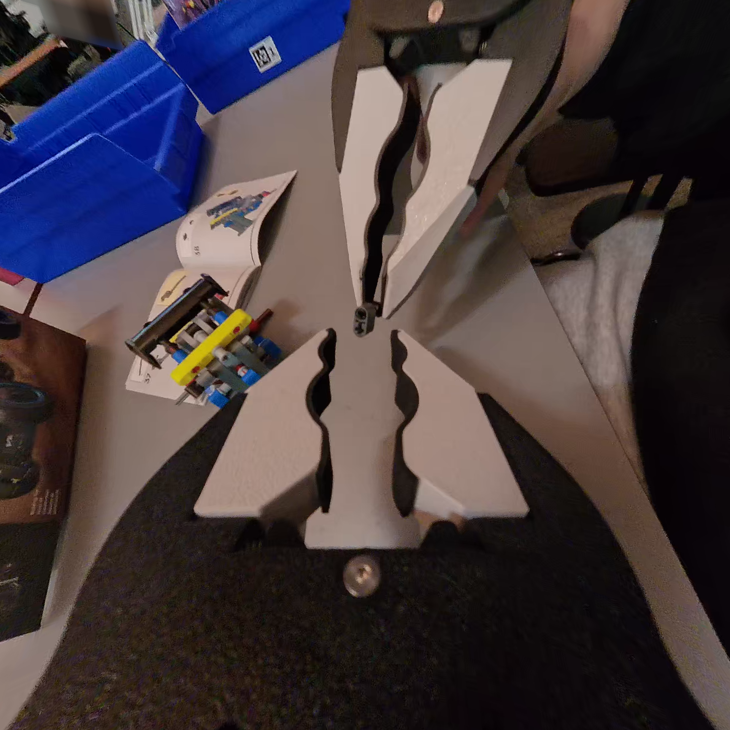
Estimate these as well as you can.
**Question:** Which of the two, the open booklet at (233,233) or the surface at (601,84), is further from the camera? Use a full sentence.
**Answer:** Of the open booklet at (233,233) and the surface at (601,84), the one farther from the camera is the open booklet at (233,233).

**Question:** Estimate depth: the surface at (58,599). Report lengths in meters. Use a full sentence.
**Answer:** The depth of the surface at (58,599) is 0.219 meters.

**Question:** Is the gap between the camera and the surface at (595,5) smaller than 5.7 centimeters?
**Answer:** No.

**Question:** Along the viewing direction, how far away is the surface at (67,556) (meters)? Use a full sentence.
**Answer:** The distance from the camera to the surface at (67,556) is 0.231 meters.

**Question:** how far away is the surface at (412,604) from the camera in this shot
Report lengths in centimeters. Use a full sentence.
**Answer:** Looking through the camera, the surface at (412,604) is about 4.7 centimeters away.

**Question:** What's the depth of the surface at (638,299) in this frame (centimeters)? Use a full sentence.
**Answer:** Seen from the camera, the surface at (638,299) lies at a depth of 20.0 centimeters.

